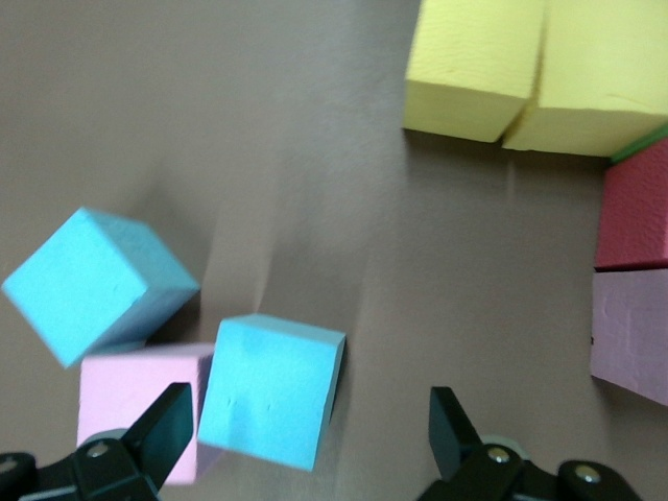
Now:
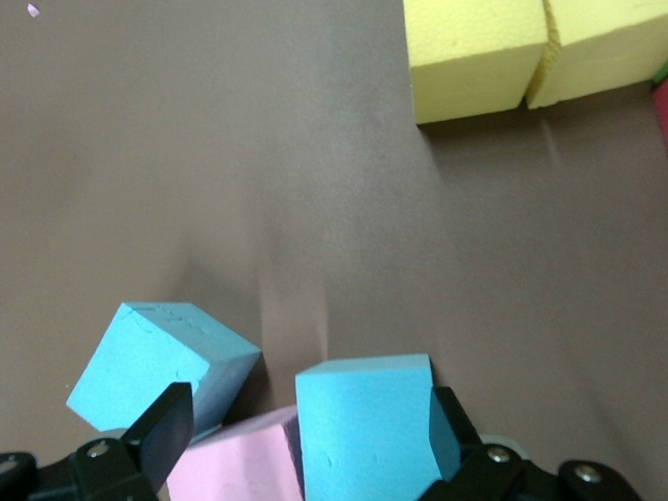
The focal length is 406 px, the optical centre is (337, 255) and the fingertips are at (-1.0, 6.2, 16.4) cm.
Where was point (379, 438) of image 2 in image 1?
[276, 392]
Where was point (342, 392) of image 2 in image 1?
[258, 346]
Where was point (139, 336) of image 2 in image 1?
[87, 245]
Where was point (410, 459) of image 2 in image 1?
[297, 417]
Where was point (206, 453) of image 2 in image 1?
[123, 364]
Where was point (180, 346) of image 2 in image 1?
[123, 265]
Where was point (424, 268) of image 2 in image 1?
[366, 259]
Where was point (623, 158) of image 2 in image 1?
[564, 218]
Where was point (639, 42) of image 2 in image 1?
[604, 124]
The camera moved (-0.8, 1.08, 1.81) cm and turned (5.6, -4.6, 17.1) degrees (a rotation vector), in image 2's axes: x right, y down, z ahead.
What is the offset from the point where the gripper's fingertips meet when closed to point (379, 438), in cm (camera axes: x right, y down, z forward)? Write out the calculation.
In image 1: (276, 392)
Lens distortion: small
With the camera's turn undone = (276, 392) rotated by (-5.6, 4.6, -17.1) degrees = (357, 444)
Disparity in x = 357 - 379 = -22 px
Pixels from centre = 357 - 337 = 20 px
Depth = (focal length · move right - pixels from centre · move ahead) / disparity = (406 · (-0.8) - 20 · 1.81) / (-22) = (-324.8 - 36.2) / (-22) = -361 / (-22) = 16.4 cm
Right of the camera = (x - centre x) · depth / focal length = (379 - 337) · 16.4 / 406 = 1.7 cm
Down from the camera = (y - centre y) · depth / focal length = (438 - 255) · 16.4 / 406 = 7.4 cm
From the fingertips = (right, down, depth) - fingertips = (1.7, 7.4, 16.4) - (-1.0, 6.2, 16.4) = (2.7, 1.2, 0.0) cm
If I closed now, would that point be between the fingertips? maybe
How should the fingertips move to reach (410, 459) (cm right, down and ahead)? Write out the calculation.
In image 1: (297, 417)
Lens distortion: small
With the camera's turn undone = (297, 417) rotated by (-5.6, 4.6, -17.1) degrees = (386, 464)
Disparity in x = 386 - 410 = -24 px
Pixels from centre = 386 - 337 = 49 px
Depth = (focal length · move right - pixels from centre · move ahead) / disparity = (406 · (-0.8) - 49 · 1.81) / (-24) = (-324.8 - 88.69) / (-24) = -413.49 / (-24) = 17.2 cm
Right of the camera ≈ 3.1 cm
Down from the camera ≈ 8.8 cm
From the fingertips = (right, down, depth) - fingertips = (3.1, 8.8, 17.2) - (-1.0, 6.2, 16.4) = (4.1, 2.6, 0.8) cm
If I closed now, would that point be between the fingertips? no
